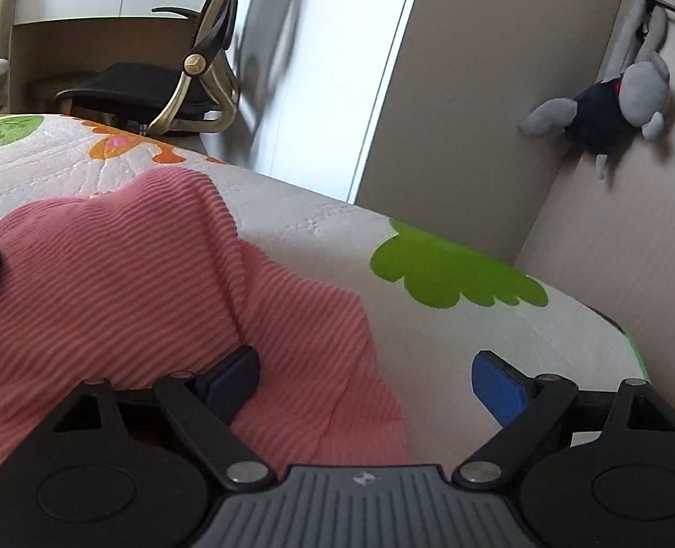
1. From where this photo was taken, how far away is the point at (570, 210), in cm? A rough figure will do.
83 centimeters
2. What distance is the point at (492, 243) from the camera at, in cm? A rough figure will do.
94 centimeters
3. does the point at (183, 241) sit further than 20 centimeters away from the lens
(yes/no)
no
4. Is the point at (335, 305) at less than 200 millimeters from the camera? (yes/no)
yes
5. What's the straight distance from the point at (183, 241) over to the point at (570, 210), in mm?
934 millimeters
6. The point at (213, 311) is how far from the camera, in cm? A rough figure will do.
14 centimeters
